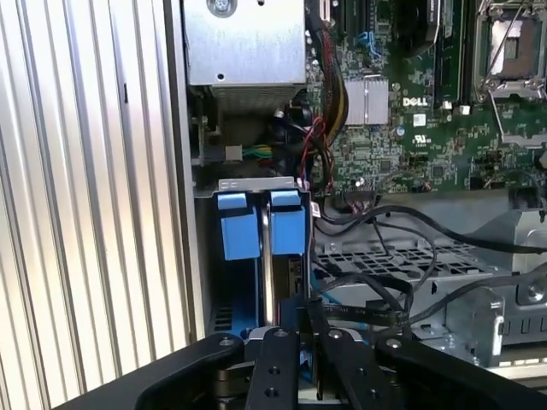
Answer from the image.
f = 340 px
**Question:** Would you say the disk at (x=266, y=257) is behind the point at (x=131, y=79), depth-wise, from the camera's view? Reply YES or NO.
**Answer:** NO

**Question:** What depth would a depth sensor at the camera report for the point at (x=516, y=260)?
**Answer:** about 28.3 centimeters

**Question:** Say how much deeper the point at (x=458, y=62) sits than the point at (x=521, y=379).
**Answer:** about 7.6 centimeters

